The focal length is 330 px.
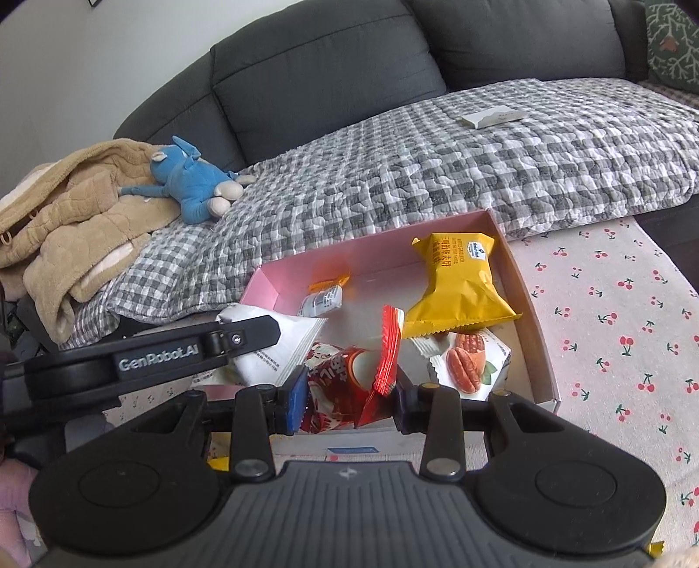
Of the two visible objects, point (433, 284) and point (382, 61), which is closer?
point (433, 284)

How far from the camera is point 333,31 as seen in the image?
61.6 cm

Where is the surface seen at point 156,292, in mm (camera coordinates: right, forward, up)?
(-328, 493, 9)

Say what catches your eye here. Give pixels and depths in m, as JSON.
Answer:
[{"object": "box", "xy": [530, 306], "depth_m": 0.183}, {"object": "red pack", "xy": [344, 380], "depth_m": 0.126}]

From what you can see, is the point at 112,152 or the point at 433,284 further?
the point at 112,152

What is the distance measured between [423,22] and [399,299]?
75.8cm

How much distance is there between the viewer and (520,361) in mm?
201

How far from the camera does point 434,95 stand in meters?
0.654

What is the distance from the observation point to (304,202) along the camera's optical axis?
1.356 feet

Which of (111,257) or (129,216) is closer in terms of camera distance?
(111,257)

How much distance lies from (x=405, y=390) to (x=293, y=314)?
0.813 ft

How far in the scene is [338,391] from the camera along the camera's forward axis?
12.6 cm

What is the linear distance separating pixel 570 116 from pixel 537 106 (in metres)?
0.088

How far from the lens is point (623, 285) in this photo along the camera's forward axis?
0.204m

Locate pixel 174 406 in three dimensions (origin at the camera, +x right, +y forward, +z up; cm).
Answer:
(-4.9, 8.0, -3.1)

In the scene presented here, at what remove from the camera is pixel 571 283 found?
233mm

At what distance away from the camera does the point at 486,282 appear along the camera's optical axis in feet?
0.606

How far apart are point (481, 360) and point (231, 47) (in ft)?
3.339
